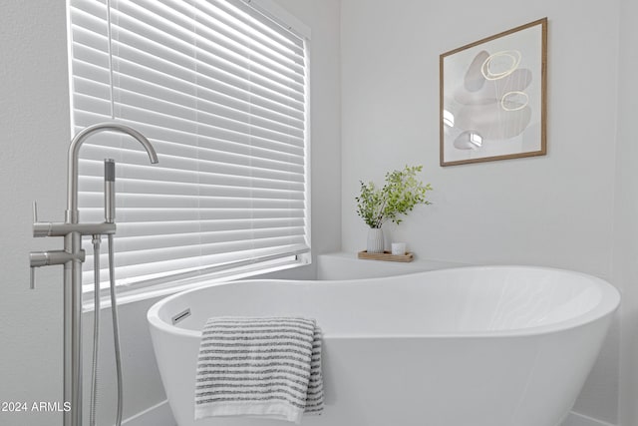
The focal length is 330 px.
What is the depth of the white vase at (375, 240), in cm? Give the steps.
Edges: (375, 228), (375, 253)
Physical size ~ 17.1 cm
Size in the image = 253 - 228 = 25 px
Distance = focal length * physical size / size in the image = 330 * 17.1 / 25 = 225.7 cm
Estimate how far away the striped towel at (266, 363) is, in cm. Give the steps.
Edges: (195, 369), (321, 369)
Physical size ~ 34.0 cm
Size in the image = 321 - 195 = 126 px
Distance = focal length * physical size / size in the image = 330 * 34.0 / 126 = 89.0 cm
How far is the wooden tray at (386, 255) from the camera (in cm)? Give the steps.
Edges: (357, 255), (414, 257)
Physical size ~ 36.5 cm
Size in the image = sqrt((414 - 357)**2 + (257 - 255)**2) = 57 px
Distance = focal length * physical size / size in the image = 330 * 36.5 / 57 = 211.3 cm
